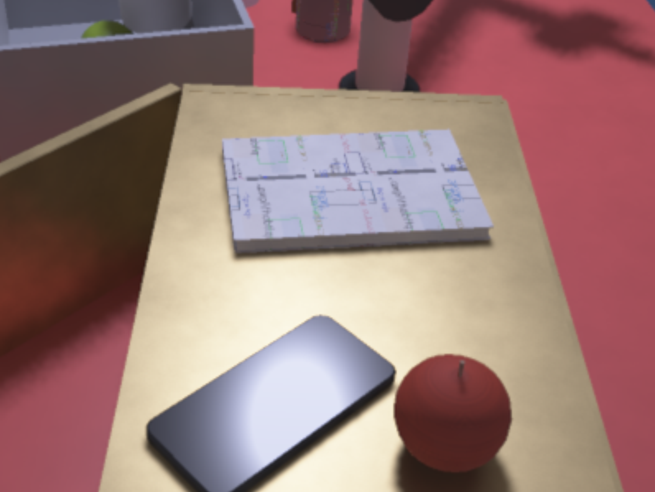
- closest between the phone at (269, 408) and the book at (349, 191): the phone
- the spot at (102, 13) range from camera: 1264 mm
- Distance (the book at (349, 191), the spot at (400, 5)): 388 mm
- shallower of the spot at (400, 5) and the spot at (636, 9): the spot at (400, 5)
